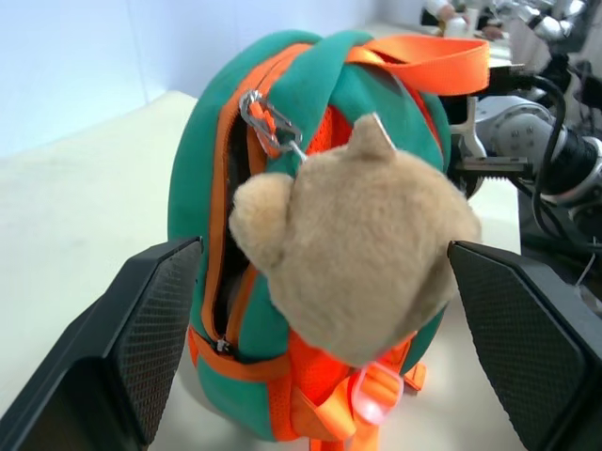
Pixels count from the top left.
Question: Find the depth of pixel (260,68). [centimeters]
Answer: Somewhere near 15.2 cm.

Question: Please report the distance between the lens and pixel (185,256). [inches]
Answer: 3.6 in, roughly.

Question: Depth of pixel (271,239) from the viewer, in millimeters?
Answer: Pixel (271,239) sits about 104 mm away.

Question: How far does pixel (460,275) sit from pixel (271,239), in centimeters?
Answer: Roughly 5.1 cm.

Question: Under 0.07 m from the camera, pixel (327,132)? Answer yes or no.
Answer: no

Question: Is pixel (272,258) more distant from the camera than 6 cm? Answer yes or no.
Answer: yes

